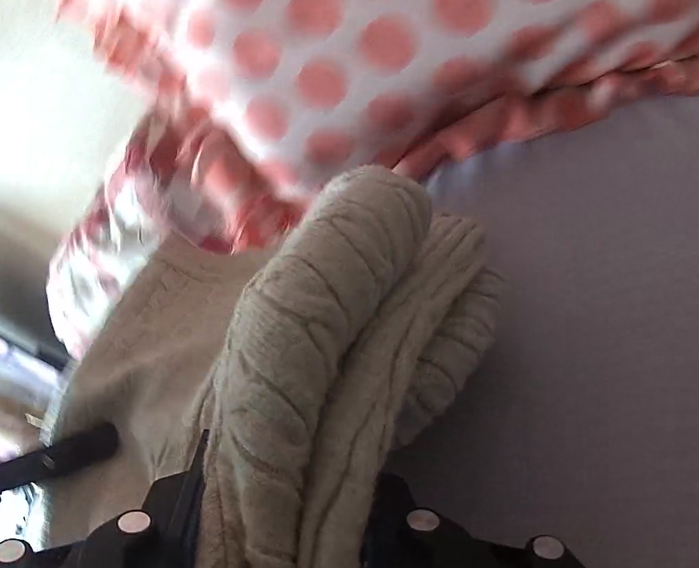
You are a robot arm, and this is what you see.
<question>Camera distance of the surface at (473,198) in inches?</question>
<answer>8.5</answer>
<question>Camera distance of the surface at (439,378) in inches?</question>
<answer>4.4</answer>
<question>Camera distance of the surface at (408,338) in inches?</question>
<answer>4.0</answer>
